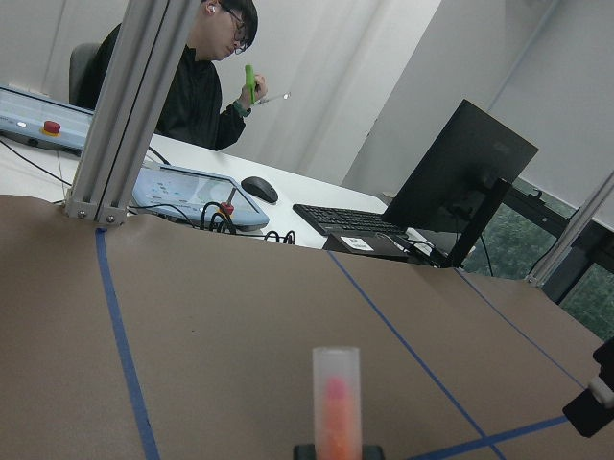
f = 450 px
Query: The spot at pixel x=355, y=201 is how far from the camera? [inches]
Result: 62.9 in
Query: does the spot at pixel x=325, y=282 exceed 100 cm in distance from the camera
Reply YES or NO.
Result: NO
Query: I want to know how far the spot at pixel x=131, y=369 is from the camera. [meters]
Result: 0.385 m
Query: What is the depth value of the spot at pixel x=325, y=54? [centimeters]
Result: 249.7 cm
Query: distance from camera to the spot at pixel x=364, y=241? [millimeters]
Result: 1061 mm
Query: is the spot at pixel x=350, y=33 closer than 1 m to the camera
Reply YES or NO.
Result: NO
